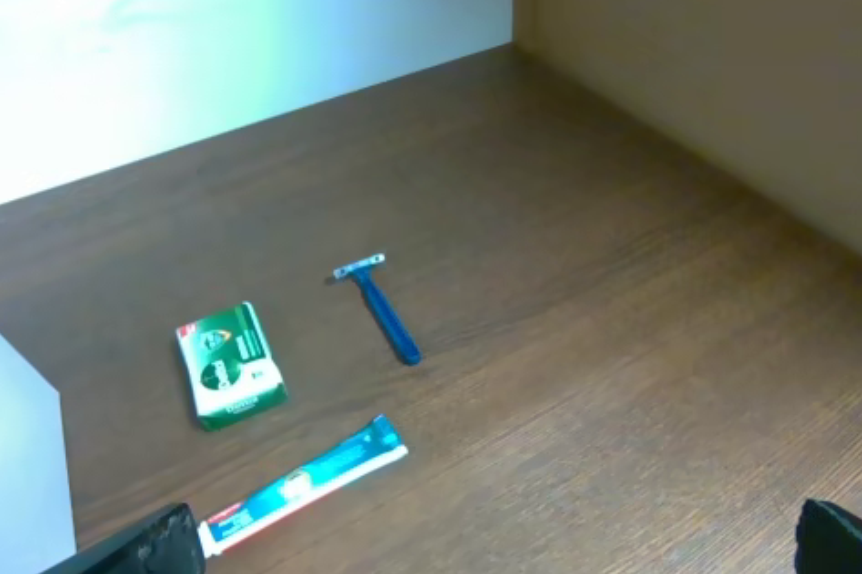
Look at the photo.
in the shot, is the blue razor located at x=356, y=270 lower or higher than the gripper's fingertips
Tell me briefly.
The blue razor located at x=356, y=270 is higher in the shot.
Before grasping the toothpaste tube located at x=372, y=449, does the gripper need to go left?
yes
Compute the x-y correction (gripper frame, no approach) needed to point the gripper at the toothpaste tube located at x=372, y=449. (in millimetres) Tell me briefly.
You'd move 73 mm left and 164 mm down.
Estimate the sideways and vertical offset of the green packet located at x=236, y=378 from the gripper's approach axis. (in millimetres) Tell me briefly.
You'd move 170 mm left and 131 mm down.
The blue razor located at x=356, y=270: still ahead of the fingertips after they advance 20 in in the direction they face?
no
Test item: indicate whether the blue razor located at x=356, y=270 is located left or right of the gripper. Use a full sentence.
Horizontally, the blue razor located at x=356, y=270 is offset from the gripper to the left.
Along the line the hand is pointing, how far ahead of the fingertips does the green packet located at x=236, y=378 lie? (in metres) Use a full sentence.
The fingertips would come level with the green packet located at x=236, y=378 after a forward move of 0.277 m.
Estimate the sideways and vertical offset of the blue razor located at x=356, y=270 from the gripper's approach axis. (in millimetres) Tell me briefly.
It's 110 mm left and 98 mm down.
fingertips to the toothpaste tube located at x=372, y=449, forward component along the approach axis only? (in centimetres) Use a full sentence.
Projected onto the approach axis, the distance from the fingertips to the toothpaste tube located at x=372, y=449 comes to 24.2 cm.
